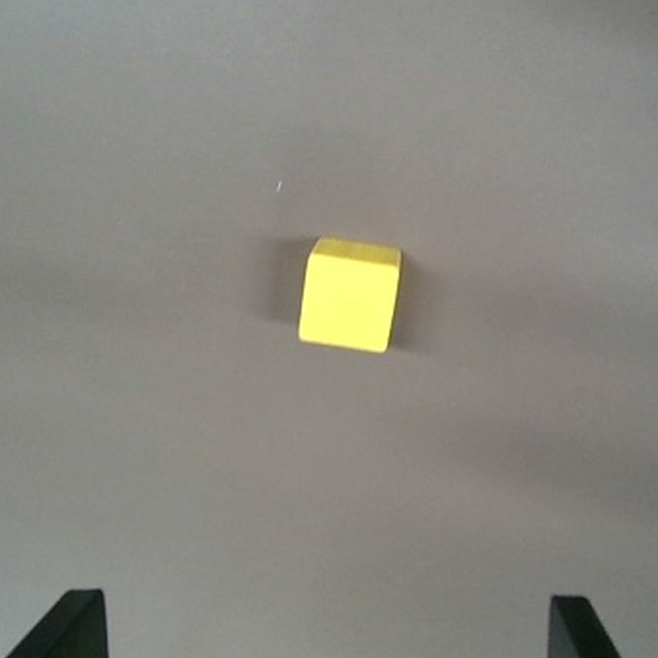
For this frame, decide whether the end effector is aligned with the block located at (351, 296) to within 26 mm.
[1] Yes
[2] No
[2]

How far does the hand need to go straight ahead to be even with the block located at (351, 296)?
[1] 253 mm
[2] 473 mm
[1]

